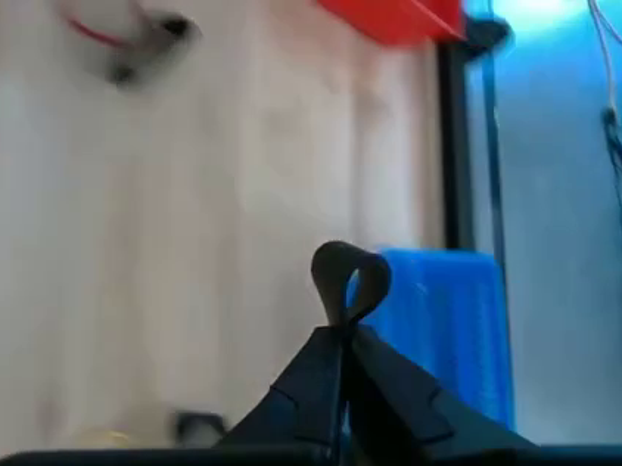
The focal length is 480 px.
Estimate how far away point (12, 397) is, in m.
0.219
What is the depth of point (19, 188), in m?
0.232
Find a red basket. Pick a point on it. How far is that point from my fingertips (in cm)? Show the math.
Where the fingertips would meet: at (349, 348), depth: about 10.9 cm
Red basket: at (400, 22), depth: about 35.9 cm
Ahead = object depth - fingertip depth = 35.9 - 10.9 = 25.0 cm
Right of the fingertips: about 6.3 cm
Down from the fingertips: about -20.3 cm
Total distance = sqrt(ahead^2 + right^2 + down^2) = sqrt(25.0^2 + 6.3^2 + (-20.3)^2) = 32.8 cm
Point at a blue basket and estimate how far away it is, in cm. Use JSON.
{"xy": [438, 319], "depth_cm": 36.8}
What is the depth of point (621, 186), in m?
2.570
